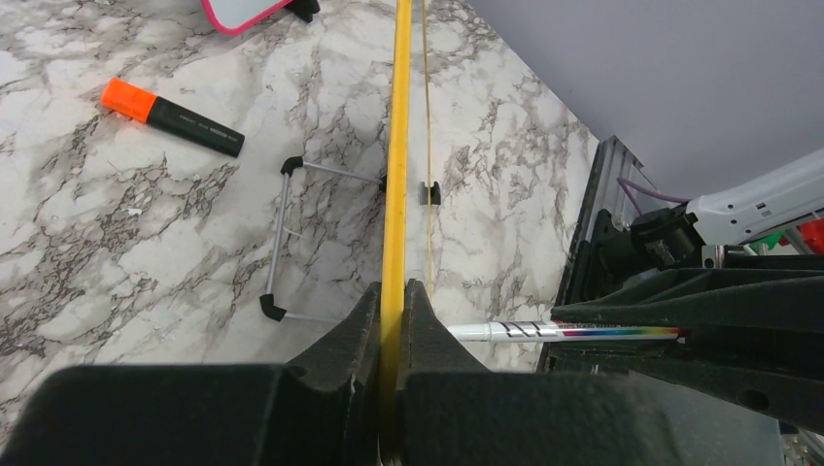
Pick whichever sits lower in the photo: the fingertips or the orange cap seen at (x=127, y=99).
The fingertips
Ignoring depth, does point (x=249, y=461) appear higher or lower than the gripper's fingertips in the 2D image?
Lower
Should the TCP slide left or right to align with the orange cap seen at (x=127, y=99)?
left
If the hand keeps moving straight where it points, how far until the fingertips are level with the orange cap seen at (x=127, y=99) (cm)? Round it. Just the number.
21
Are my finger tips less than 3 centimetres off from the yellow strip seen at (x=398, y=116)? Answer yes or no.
No
